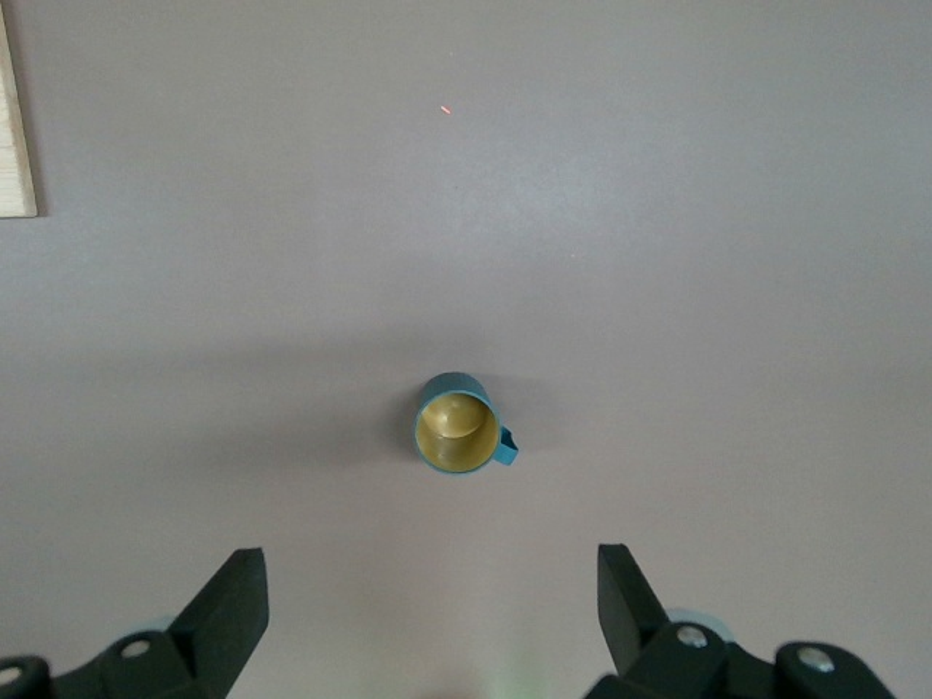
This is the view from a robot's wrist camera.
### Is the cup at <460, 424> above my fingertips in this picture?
Yes.

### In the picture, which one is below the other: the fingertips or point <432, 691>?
Point <432, 691> appears below the fingertips in the picture.

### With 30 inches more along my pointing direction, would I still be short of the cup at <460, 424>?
No.

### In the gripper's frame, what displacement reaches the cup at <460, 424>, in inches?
It's 0.2 inches right, 2.7 inches down and 17.1 inches forward.

